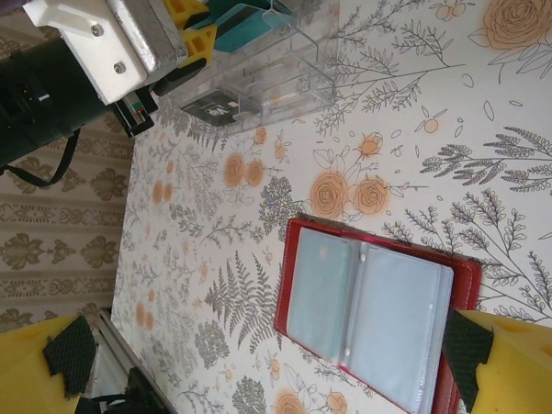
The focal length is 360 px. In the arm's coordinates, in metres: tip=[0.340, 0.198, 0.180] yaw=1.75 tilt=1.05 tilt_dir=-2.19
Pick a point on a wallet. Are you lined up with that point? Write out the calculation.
Wallet: pixel (366, 298)
Where the gripper would land, going straight down: (501, 298)
Error right in the image ≈ -0.085 m
Error up in the image ≈ -0.002 m
Image right, in the arm's axes = (cos(yaw), sin(yaw)) = (cos(1.75), sin(1.75)) = (-0.178, 0.984)
Image up, in the arm's axes = (-sin(yaw), cos(yaw)) = (-0.984, -0.178)
Move = error right × image right + error up × image up = -0.085 × (-0.178, 0.984) + (-0.002) × (-0.984, -0.178) = (0.017, -0.083) m
Goal = tip + move = (0.340, 0.198) + (0.017, -0.083) = (0.357, 0.115) m
Distance to move = √(0.017² + (-0.083)²) = 0.085 m
Lined up (within 0.02 m)? 0.085 ≥ 0.02, so no
